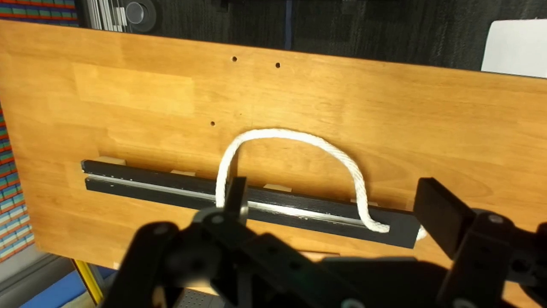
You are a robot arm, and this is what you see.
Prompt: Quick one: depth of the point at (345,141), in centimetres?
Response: About 57 cm

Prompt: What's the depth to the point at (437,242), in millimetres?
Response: About 140 mm

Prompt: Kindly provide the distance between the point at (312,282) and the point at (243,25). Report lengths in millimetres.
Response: About 1523 mm

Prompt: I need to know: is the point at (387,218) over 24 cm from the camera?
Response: Yes

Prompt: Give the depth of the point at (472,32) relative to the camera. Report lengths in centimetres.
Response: About 125 cm

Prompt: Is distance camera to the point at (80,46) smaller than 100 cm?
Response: Yes

